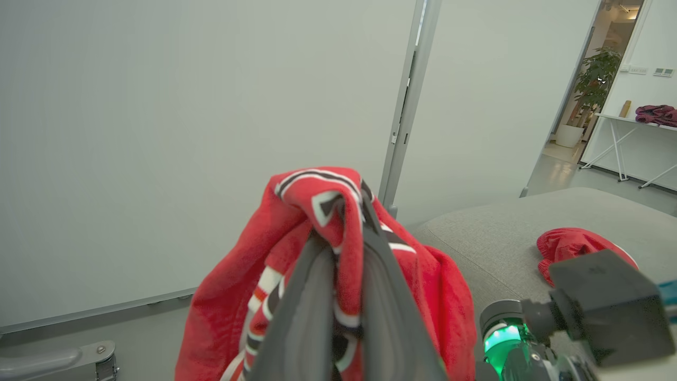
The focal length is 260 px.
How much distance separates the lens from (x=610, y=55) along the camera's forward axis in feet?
10.65

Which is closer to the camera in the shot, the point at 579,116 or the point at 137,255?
the point at 137,255

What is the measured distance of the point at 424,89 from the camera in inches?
30.91

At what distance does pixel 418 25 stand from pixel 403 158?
0.38 m

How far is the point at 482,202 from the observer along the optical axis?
1.22 m

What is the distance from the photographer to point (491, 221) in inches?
25.04

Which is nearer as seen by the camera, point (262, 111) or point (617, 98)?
point (262, 111)

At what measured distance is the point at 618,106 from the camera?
9.791 ft

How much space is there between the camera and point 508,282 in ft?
1.53

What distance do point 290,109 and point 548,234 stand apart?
0.60 m

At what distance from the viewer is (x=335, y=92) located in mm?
648

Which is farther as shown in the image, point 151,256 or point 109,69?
point 151,256

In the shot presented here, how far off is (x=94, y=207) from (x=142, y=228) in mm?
94

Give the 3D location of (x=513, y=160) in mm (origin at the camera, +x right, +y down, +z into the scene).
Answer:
(824, -105, 1210)

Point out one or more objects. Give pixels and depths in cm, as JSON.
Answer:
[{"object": "jersey", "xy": [227, 296], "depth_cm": 10.4}]

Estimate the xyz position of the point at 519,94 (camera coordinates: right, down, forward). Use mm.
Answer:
(729, -356, 1029)

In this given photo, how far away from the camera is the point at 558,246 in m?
0.45

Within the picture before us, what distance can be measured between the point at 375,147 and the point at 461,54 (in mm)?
404
